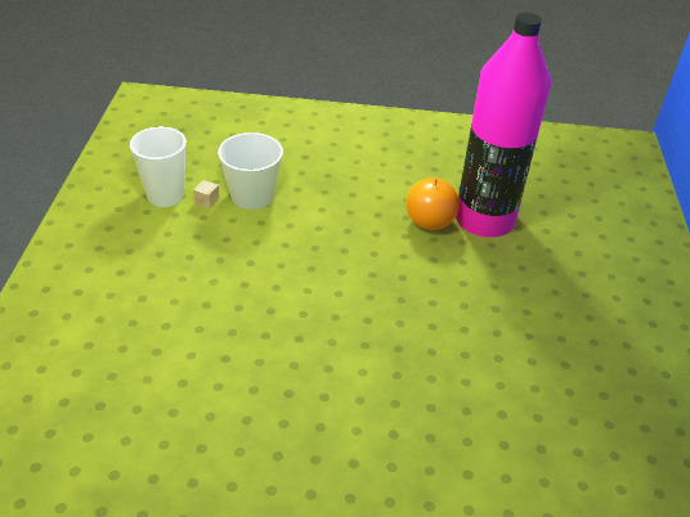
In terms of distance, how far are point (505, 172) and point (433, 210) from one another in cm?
10.9

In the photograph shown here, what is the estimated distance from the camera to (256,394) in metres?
0.89

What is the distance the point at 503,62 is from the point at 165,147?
485 millimetres

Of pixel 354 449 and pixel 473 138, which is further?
pixel 473 138

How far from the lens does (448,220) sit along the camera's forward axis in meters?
1.07

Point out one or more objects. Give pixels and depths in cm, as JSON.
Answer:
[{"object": "cup", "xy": [251, 156], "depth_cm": 113.1}, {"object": "bottle", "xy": [503, 131], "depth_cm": 97.2}, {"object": "cube", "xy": [206, 194], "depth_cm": 109.7}]

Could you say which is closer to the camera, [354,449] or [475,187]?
[354,449]

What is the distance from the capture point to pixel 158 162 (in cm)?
104.5

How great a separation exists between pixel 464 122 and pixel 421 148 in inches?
4.31

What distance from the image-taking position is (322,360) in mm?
925

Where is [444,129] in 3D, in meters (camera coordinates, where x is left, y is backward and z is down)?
(-0.165, -1.282, -0.214)

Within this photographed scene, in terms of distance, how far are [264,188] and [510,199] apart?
0.34 m

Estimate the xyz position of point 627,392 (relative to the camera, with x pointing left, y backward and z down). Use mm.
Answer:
(-332, -909, 158)

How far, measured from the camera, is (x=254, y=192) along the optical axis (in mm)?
1086

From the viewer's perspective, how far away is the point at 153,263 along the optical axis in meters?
1.03

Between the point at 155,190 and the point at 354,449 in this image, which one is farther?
the point at 155,190

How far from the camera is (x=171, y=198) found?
1103mm

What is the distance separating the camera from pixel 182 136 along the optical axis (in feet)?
3.54
